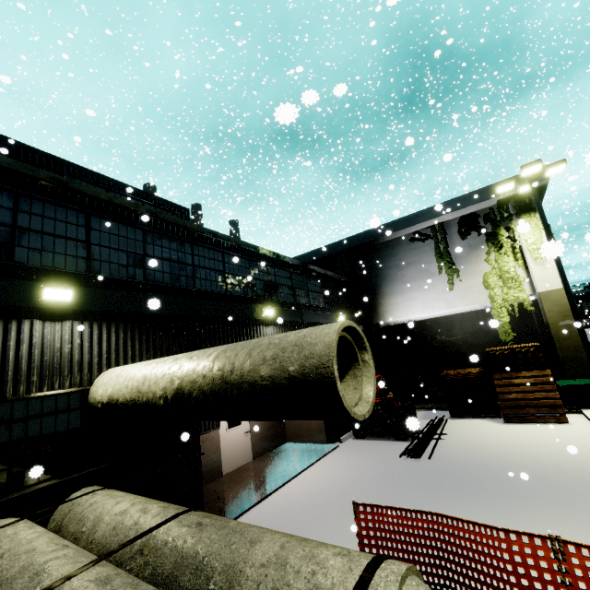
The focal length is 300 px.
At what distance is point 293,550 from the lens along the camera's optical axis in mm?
2666

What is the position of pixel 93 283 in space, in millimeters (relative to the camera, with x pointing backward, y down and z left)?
(-6180, -241, 4220)

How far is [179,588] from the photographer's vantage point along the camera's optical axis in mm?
2826

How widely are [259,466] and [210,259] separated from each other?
7393mm

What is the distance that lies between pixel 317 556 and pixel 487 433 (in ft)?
36.1

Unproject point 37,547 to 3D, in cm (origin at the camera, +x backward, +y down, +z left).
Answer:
(-335, 286, 292)

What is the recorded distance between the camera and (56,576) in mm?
2779

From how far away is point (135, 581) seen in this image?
2662mm

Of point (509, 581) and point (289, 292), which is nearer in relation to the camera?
point (509, 581)

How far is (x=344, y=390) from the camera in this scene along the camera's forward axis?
3588 millimetres

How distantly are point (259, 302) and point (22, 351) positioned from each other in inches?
253

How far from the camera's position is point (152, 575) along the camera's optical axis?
3.07m

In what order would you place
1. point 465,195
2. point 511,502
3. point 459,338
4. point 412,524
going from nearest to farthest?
point 412,524
point 511,502
point 465,195
point 459,338

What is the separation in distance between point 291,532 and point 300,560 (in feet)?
15.2

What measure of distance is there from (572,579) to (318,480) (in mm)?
6466

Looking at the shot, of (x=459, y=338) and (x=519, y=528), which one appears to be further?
(x=459, y=338)

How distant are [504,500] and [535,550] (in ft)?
12.5

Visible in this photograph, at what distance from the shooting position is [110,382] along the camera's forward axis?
5371mm

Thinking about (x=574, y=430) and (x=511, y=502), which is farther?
(x=574, y=430)

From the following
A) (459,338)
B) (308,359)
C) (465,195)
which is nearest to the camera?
(308,359)

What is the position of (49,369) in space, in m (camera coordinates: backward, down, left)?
(-5.26, 1.32, 4.38)

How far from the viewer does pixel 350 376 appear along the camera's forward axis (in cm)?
366

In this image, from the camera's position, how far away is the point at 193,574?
2.83 m
